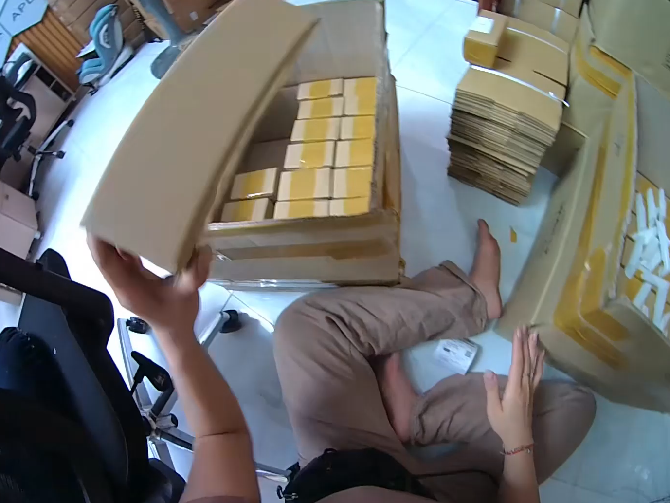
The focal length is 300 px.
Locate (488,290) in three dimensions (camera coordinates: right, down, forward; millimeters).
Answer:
(313, 80, 551)

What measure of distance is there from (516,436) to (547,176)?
668 millimetres

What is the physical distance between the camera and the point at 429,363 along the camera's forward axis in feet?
1.90

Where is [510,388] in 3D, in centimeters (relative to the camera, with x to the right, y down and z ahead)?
(24.6, 19.4, 33.7)

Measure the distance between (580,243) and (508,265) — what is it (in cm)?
30.4

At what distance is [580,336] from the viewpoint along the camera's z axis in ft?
0.92

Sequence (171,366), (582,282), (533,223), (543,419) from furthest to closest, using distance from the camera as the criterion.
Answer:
(533,223) → (543,419) → (582,282) → (171,366)

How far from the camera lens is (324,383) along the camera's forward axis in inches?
18.76

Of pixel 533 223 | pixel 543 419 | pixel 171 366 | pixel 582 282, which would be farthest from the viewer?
pixel 533 223

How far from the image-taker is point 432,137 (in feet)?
2.44

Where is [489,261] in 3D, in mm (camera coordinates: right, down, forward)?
(328, 22, 576)

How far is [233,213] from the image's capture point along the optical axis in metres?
0.57

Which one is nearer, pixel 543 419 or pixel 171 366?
pixel 171 366

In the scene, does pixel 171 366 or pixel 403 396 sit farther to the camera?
pixel 403 396

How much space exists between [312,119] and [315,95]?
8.0 cm

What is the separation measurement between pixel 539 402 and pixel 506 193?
47.6 centimetres

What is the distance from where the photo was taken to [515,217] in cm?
64.0

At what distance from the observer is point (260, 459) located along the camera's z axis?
0.55 meters

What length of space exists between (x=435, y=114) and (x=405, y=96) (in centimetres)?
11.4

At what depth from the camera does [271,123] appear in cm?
81.5

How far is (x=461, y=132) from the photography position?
1.804 feet

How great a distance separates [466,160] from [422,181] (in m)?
0.14
